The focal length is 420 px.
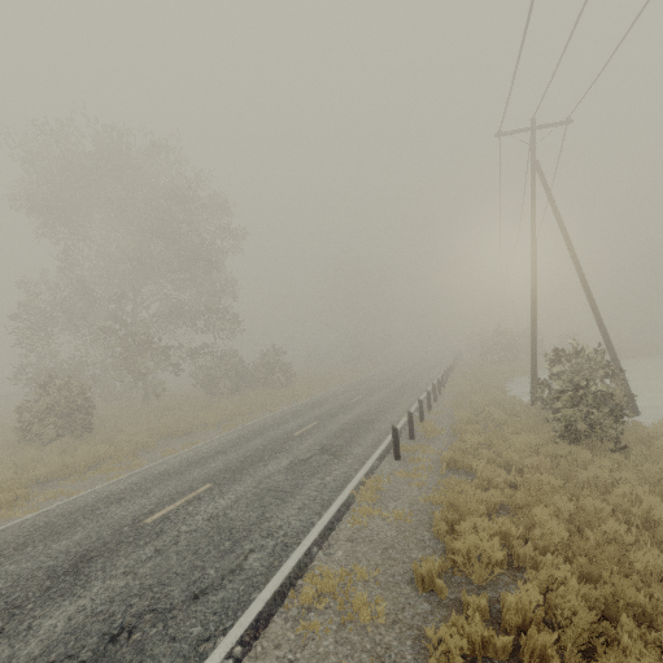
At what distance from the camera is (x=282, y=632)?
5.25m

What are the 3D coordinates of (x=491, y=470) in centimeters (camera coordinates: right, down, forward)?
(393, 344, 990)

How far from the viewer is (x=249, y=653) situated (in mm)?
4918

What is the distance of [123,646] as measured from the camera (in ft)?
16.4

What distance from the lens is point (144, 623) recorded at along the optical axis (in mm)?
5400

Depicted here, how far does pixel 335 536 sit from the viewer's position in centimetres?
771

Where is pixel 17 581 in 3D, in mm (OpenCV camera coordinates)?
(-5036, 4049, 6698)

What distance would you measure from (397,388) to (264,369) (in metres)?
12.2

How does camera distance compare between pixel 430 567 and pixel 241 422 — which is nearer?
pixel 430 567

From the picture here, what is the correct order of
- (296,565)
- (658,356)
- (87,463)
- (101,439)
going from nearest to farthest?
(296,565) → (87,463) → (101,439) → (658,356)

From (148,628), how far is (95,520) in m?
4.59

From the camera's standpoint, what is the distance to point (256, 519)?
834cm

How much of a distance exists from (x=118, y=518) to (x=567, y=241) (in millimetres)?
18084

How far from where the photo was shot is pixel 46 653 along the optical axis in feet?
16.3

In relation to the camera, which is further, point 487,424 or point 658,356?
point 658,356

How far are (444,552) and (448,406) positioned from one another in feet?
43.2

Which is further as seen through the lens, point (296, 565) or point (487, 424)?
point (487, 424)

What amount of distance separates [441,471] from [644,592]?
540 centimetres

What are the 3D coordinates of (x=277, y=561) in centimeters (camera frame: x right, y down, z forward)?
(-90, 383, 676)

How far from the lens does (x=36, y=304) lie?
25.8m

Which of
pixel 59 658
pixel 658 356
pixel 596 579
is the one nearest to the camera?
pixel 59 658

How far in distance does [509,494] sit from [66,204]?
27988mm
